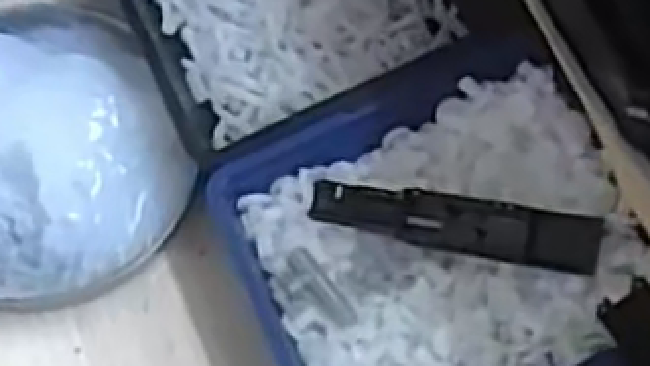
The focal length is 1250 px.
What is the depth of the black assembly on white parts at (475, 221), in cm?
50.5
